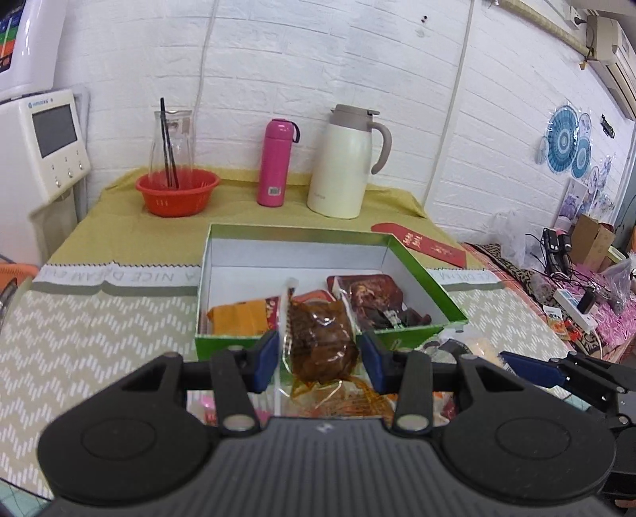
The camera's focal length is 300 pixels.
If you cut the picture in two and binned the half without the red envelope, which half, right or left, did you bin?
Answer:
left
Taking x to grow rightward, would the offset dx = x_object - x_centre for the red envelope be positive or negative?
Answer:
positive
